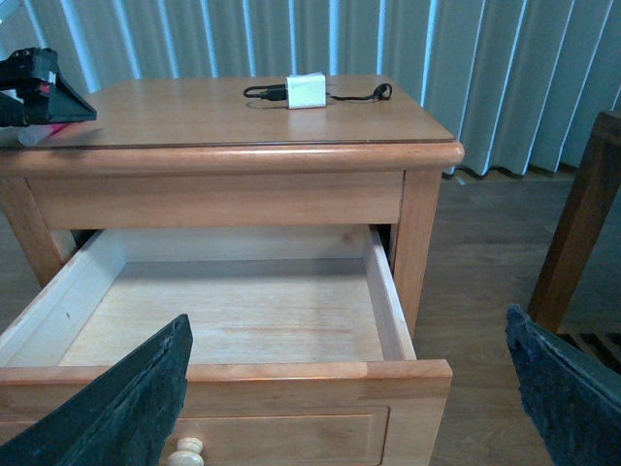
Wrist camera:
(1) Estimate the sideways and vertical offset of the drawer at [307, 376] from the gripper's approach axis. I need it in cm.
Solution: It's 1.1 centimetres to the left and 13.3 centimetres down in the gripper's frame.
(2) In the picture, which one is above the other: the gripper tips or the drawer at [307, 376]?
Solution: In the picture, the gripper tips are above the drawer at [307, 376].
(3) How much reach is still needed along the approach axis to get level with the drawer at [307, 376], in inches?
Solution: Looks like 3.8 inches.
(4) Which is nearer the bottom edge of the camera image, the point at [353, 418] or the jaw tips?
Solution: The point at [353, 418] is closer to the bottom edge than the jaw tips.
